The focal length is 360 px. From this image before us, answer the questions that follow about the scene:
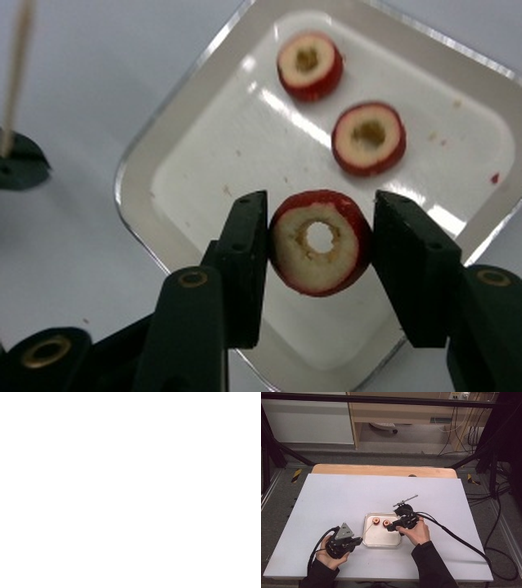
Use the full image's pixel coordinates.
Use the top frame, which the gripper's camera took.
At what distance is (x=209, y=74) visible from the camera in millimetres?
183

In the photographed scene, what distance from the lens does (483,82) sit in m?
0.133

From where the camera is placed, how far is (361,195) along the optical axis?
0.495ft

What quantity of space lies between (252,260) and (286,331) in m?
0.096

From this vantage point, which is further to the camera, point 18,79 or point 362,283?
point 18,79

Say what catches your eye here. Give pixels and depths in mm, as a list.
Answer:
- shallow metal tray [193, 181]: 184 mm

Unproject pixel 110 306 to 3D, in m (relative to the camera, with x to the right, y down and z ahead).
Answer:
(-0.078, 0.057, 0.191)

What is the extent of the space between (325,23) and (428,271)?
0.149 m

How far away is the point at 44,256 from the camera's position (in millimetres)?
214

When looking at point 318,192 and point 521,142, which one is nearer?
point 318,192

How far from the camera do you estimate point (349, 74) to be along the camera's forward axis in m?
0.164

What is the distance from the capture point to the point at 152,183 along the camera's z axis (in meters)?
0.193

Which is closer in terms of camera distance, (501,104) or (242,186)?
(501,104)

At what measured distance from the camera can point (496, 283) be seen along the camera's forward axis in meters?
0.058

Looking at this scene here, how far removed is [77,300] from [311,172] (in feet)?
0.471

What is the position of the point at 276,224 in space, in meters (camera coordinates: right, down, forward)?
(0.004, 0.007, 0.085)

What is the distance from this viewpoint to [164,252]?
6.79 inches

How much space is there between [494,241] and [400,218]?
0.274 ft
